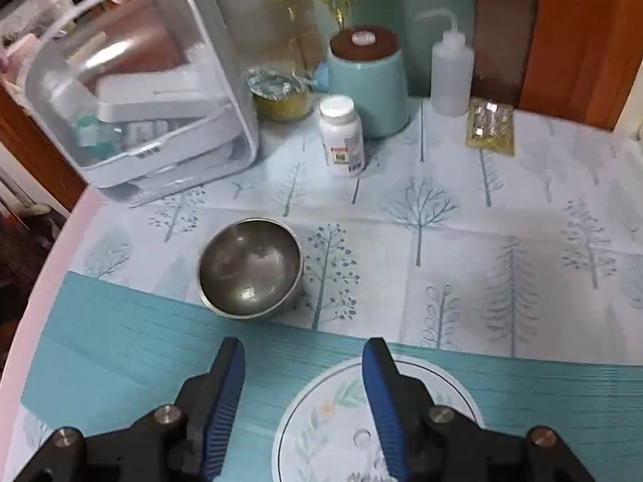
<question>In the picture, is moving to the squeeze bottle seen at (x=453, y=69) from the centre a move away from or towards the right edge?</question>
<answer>towards</answer>
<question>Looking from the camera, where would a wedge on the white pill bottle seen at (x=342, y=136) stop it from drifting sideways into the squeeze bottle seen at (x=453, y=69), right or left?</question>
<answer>right</answer>
